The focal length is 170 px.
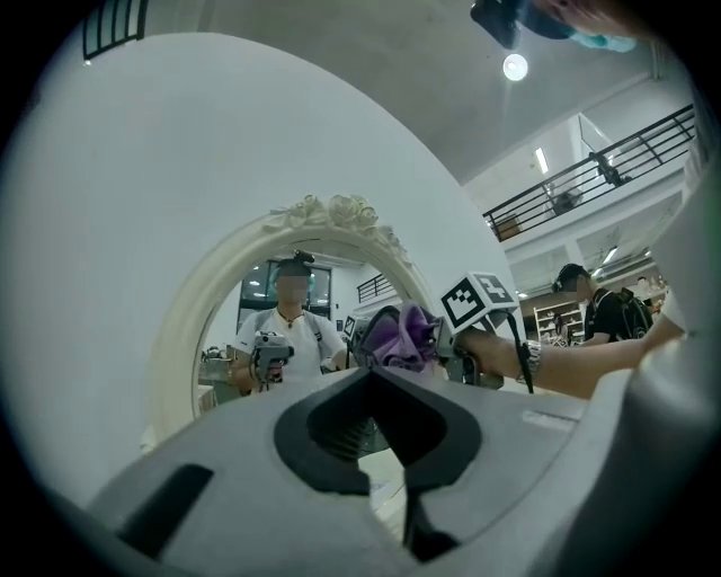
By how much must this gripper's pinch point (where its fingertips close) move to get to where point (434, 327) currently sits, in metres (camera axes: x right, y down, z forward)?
(0.109, 0.017, 0.157)

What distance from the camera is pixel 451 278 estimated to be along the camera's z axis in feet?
1.634

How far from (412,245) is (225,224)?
39.8cm

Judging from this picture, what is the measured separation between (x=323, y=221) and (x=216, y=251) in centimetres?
17.5

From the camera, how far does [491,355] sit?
194mm

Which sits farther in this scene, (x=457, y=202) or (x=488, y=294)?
(x=457, y=202)

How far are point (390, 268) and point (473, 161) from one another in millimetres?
4989

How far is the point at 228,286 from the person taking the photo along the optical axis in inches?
7.91

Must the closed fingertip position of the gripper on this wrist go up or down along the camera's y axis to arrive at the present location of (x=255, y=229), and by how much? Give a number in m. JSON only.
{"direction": "up", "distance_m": 0.136}

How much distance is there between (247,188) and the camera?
229 millimetres

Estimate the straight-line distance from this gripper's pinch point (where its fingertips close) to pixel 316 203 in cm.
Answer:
26.9

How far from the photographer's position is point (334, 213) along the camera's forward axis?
0.959 feet

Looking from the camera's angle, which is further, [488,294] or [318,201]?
[318,201]

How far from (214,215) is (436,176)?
1.033 m

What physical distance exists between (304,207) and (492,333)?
14.05 inches

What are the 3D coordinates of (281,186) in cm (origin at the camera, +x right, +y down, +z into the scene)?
(-14.9, -17.8, 26.4)

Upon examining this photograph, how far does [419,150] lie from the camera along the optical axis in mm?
868

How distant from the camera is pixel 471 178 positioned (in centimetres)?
361.2

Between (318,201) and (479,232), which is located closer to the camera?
(318,201)

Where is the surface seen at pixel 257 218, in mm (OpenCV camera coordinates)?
(-163, -104, 227)

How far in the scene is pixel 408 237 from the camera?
1.392ft

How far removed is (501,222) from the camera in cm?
304.8

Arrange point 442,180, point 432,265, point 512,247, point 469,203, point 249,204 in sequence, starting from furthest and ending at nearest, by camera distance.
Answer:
point 512,247, point 469,203, point 442,180, point 432,265, point 249,204

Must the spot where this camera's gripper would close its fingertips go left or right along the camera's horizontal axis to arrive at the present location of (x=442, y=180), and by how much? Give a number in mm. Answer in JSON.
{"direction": "right", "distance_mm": 456}

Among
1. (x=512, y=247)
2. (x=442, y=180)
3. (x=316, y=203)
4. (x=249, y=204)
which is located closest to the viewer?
(x=249, y=204)

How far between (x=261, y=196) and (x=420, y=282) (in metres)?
0.362

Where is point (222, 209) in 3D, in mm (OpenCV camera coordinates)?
(-213, -115, 201)
